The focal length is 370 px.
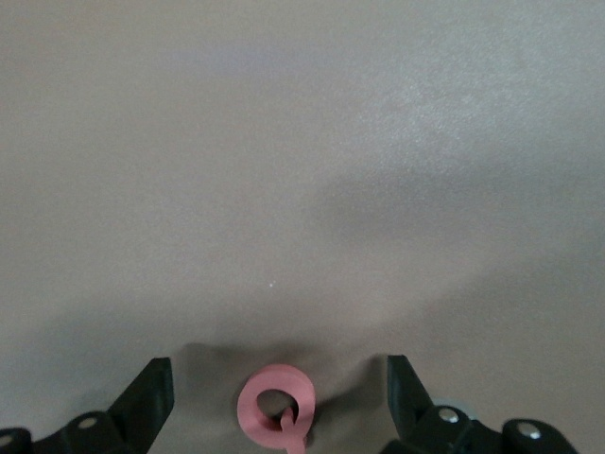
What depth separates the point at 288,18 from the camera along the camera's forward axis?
15.7 cm

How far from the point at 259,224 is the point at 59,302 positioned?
3.85 inches

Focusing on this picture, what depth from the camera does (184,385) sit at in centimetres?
16.2

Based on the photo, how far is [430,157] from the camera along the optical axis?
0.156 m

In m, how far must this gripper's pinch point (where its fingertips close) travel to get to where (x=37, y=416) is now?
0.114

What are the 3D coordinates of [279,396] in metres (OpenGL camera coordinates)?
(-0.011, -0.073, -0.159)

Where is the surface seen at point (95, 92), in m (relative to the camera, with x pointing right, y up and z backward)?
(-0.093, 0.061, -0.162)

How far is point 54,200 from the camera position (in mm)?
163

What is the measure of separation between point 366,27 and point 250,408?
6.63 inches

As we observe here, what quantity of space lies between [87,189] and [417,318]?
156 mm

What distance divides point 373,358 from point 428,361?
0.077ft

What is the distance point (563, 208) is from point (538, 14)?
0.083 metres

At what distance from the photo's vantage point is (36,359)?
16.5 cm

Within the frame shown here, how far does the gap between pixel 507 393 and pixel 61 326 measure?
0.199 meters

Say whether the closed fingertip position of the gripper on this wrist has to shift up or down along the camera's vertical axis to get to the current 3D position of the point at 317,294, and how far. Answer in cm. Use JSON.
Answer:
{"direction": "up", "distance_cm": 3.1}

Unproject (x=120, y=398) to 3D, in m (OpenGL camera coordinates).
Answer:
(-0.059, -0.055, -0.116)

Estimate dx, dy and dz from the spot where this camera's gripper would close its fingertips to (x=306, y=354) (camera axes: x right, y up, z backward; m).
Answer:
(0.012, 0.005, 0.005)

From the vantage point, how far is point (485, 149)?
15.5cm

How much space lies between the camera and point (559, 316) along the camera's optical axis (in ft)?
0.505

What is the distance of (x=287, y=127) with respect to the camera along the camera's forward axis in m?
0.158

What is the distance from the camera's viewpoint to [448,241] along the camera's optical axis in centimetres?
15.6

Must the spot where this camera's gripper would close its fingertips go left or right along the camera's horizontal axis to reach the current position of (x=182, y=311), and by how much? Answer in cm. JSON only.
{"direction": "left", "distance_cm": 4.3}
